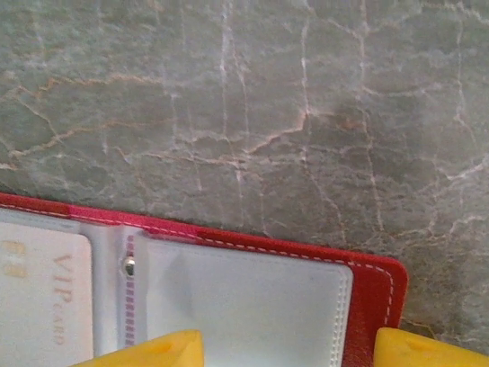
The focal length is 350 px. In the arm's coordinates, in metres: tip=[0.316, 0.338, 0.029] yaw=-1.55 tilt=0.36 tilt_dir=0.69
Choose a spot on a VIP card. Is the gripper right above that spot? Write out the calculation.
VIP card: at (40, 297)
Where the gripper would land: (294, 330)
Gap right in the picture ≈ -0.081 m
Gap up in the picture ≈ 0.006 m
Picture right, in the arm's axes = (cos(yaw), sin(yaw)) = (cos(-1.55), sin(-1.55)) = (0.021, -1.000)
Picture up, in the arm's axes = (-sin(yaw), cos(yaw)) = (1.000, 0.021)
Move = gap right × picture right + gap up × picture up = -0.081 × (0.021, -1.000) + 0.006 × (1.000, 0.021) = (0.004, 0.081) m
Target = tip + move = (0.316, 0.338) + (0.004, 0.081) = (0.320, 0.419) m
Distance to move = √(0.004² + 0.081²) = 0.081 m
Lined up (within 0.02 m)? 0.081 ≥ 0.02, so no
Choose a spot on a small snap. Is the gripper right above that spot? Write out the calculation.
Small snap: at (128, 264)
Where the gripper would land: (294, 330)
Gap right in the picture ≈ -0.051 m
Gap up in the picture ≈ 0.017 m
Picture right, in the arm's axes = (cos(yaw), sin(yaw)) = (cos(-1.55), sin(-1.55)) = (0.021, -1.000)
Picture up, in the arm's axes = (-sin(yaw), cos(yaw)) = (1.000, 0.021)
Move = gap right × picture right + gap up × picture up = -0.051 × (0.021, -1.000) + 0.017 × (1.000, 0.021) = (0.016, 0.051) m
Target = tip + move = (0.316, 0.338) + (0.016, 0.051) = (0.332, 0.389) m
Distance to move = √(0.016² + 0.051²) = 0.053 m
Lined up (within 0.02 m)? 0.053 ≥ 0.02, so no
